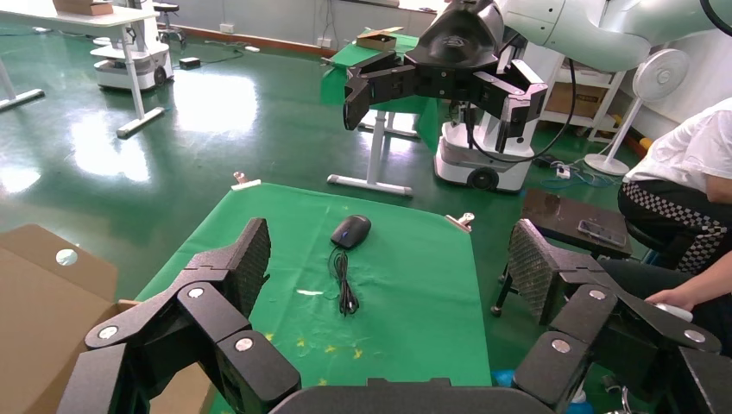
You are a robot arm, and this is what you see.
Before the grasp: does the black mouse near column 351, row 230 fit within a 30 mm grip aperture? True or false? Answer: False
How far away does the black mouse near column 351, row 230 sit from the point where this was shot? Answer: 761 mm
